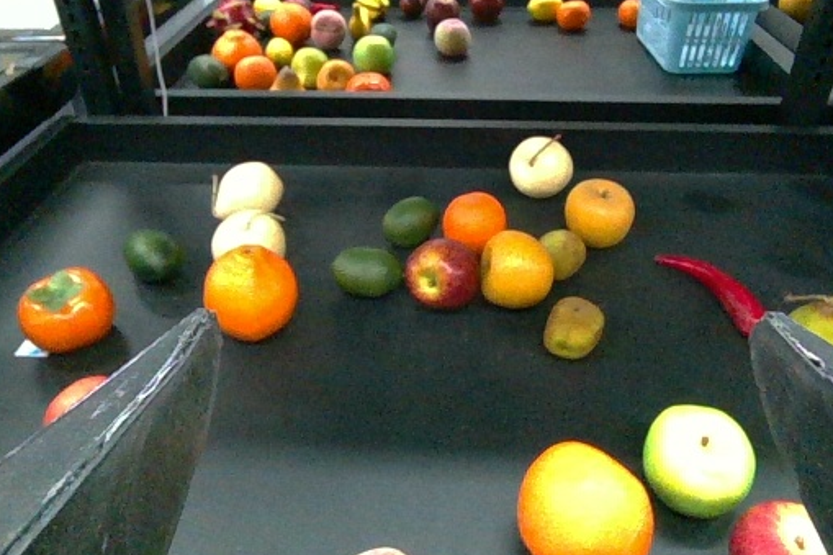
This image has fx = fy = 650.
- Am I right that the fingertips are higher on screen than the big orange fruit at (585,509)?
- Yes.
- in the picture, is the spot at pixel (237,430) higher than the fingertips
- No.
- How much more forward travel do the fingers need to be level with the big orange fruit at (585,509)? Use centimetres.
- 20.4 centimetres.
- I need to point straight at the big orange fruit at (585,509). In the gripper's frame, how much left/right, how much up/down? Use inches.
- Right: 4.0 inches and down: 13.8 inches.
